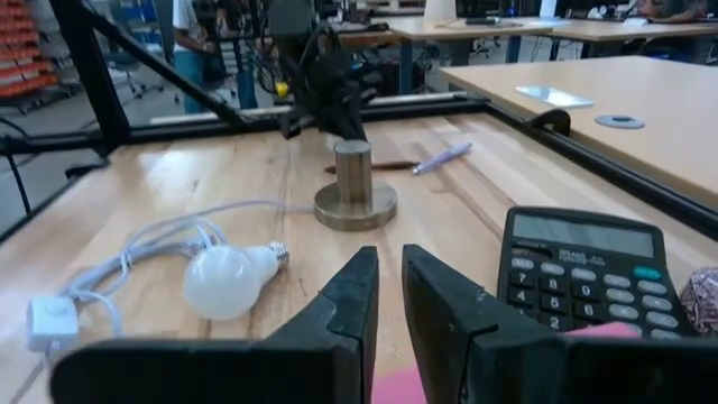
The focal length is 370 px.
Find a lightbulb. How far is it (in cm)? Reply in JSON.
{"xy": [228, 274], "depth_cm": 27.1}
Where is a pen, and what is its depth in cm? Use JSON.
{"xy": [460, 149], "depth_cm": 56.0}
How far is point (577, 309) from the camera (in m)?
0.260
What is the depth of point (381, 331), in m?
0.276
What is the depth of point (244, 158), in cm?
58.9
